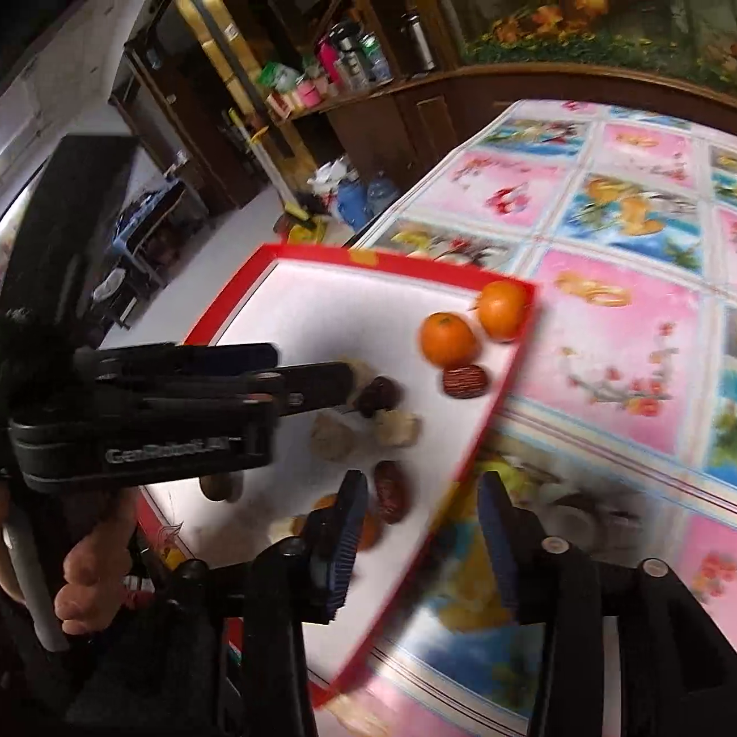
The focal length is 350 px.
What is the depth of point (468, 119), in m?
1.07
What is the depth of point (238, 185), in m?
2.74
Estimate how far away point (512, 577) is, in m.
0.07
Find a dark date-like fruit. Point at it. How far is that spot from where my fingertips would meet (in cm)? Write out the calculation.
Where the fingertips would meet: pixel (422, 486), depth ~ 12.9 cm
Dark date-like fruit: pixel (389, 482), depth ~ 17.1 cm
Forward = object depth - fingertip depth = 17.1 - 12.9 = 4.2 cm
Right of the fingertips ~ -1.6 cm
Down from the fingertips ~ 1.0 cm
Distance = sqrt(forward**2 + right**2 + down**2) = sqrt(4.2**2 + (-1.6)**2 + 1.0**2) = 4.6 cm
